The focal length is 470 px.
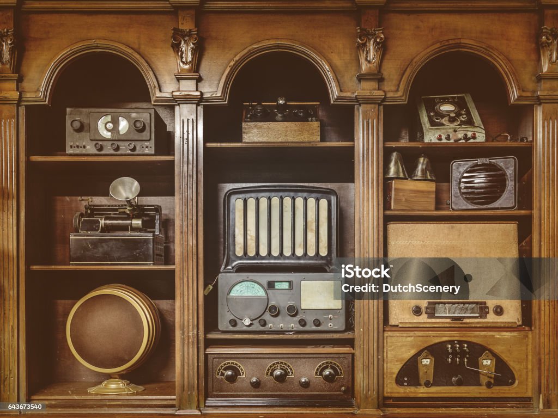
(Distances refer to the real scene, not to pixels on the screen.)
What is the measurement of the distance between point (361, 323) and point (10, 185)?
197cm

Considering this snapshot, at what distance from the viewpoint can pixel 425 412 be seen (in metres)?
2.40

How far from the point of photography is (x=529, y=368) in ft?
8.02

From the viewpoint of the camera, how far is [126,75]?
301cm

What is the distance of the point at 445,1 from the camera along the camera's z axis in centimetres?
246

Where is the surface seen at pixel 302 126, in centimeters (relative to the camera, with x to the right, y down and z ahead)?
(13, -45, 258)

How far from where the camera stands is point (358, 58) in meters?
2.48

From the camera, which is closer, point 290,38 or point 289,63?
point 290,38

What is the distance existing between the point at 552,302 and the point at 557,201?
52 cm

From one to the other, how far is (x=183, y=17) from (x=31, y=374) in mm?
2073

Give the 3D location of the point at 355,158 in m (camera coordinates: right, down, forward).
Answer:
(0.40, -0.26, 2.47)

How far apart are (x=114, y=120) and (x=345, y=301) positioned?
5.22 ft

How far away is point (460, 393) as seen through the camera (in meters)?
2.44

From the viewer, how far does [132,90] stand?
9.88 feet

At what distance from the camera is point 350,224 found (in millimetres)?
2971

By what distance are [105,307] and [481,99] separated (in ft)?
8.42

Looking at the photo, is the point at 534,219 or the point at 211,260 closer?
the point at 534,219

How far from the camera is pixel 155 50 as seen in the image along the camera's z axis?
2504 mm

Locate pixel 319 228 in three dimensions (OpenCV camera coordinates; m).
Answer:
(0.22, 0.11, 2.63)

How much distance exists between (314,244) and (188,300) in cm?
74
